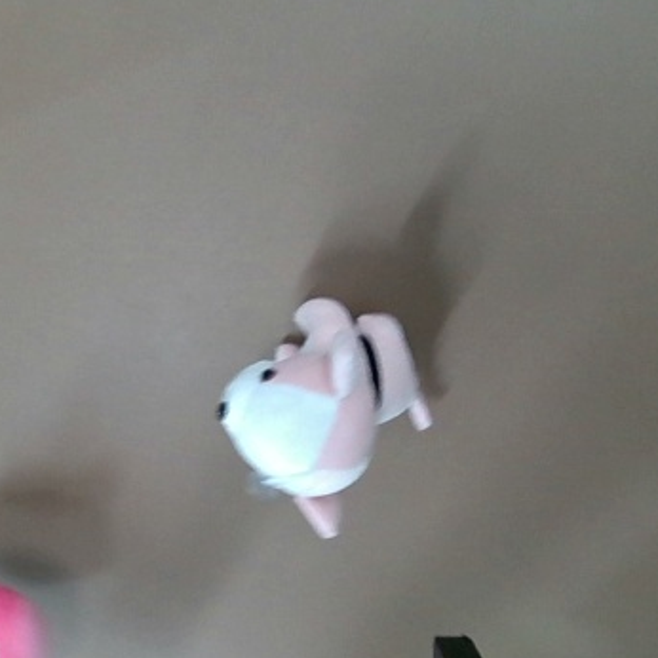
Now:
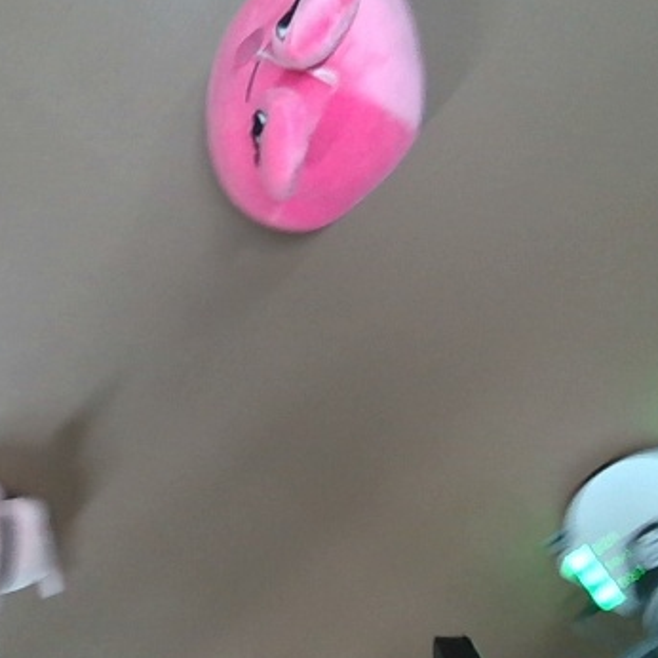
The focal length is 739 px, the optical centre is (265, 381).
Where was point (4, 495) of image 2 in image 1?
[353, 315]
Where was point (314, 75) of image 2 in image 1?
out of view
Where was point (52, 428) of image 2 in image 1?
[400, 217]
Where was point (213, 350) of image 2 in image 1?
[607, 54]
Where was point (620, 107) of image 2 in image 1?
out of view
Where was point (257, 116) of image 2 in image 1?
out of view
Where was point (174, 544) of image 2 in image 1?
[568, 347]
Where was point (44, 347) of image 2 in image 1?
[380, 107]
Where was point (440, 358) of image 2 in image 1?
out of view
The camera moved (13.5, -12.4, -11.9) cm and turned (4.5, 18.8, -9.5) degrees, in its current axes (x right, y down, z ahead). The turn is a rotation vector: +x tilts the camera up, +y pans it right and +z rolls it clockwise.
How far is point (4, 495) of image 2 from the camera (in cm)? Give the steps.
Same point in image 1: (353, 315)
Lens distortion: small
Corrected for the turn = (353, 315) rotated by (-4.5, -18.8, 9.5) degrees = (114, 368)
Shift in y = 368 − 495 = -127 px
Pixels from centre = 368 − 381 = -13 px
Depth = (focal length × move down − pixels from centre × move ahead) ÷ shift = (739 × (-12.4) − (-13) × (-11.9)) ÷ (-127) = (-9163.6 − 154.7) ÷ (-127) = -9318.3 ÷ (-127) = 73.4 cm
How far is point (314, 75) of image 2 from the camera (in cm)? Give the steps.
Same point in image 1: out of view, so can't triangulate
Depth ≈ 43.8 cm
